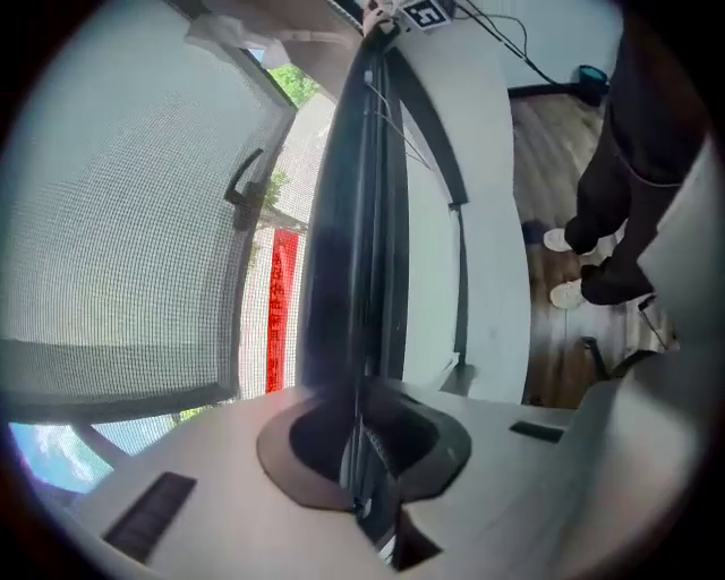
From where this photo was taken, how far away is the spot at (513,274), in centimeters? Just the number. 65.4
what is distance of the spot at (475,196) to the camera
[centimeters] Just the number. 76.9
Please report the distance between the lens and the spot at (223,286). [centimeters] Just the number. 29.2
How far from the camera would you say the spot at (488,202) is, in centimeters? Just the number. 74.7
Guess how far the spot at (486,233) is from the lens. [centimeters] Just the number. 75.2
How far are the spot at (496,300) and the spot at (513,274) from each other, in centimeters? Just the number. 15.2
